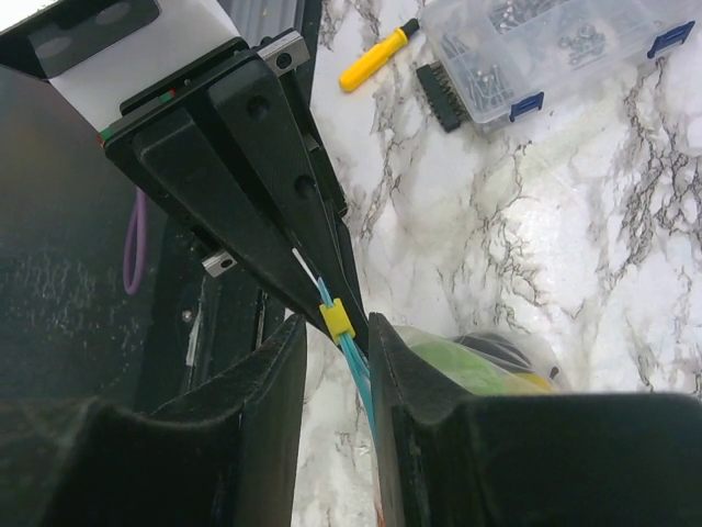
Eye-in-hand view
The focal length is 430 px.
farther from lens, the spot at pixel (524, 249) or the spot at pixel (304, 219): the spot at pixel (524, 249)
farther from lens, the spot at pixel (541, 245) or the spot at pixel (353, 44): the spot at pixel (353, 44)
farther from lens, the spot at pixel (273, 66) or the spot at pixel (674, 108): the spot at pixel (674, 108)
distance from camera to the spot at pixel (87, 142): 549 millimetres
